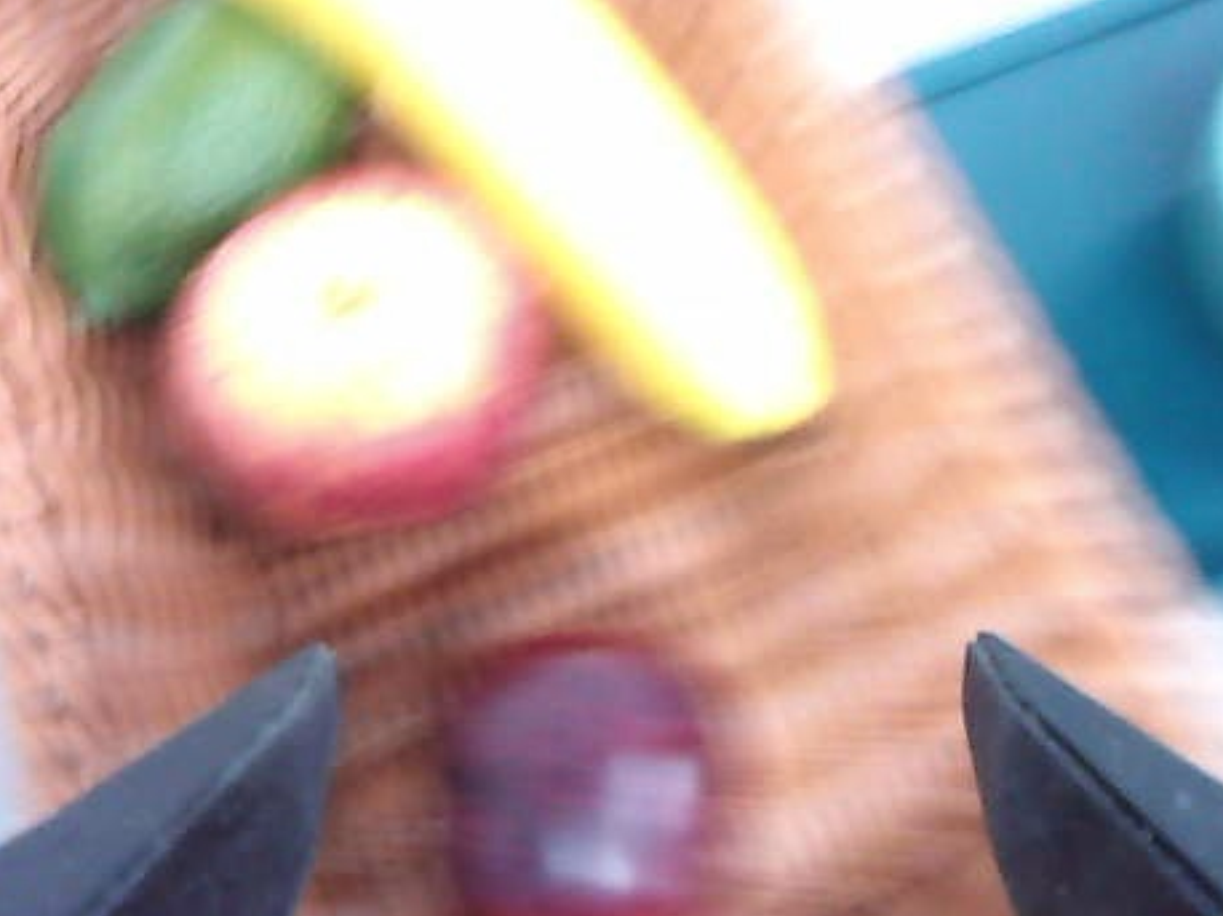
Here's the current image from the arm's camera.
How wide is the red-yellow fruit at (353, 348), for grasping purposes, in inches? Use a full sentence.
The real width of the red-yellow fruit at (353, 348) is roughly 2.9 inches.

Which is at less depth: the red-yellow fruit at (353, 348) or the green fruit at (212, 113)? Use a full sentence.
Comparing how far the red-yellow fruit at (353, 348) and the green fruit at (212, 113) are from the camera, the nearer is the red-yellow fruit.

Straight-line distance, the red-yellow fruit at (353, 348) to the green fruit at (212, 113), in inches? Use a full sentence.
The red-yellow fruit at (353, 348) and the green fruit at (212, 113) sit about 2.9 inches from each other.

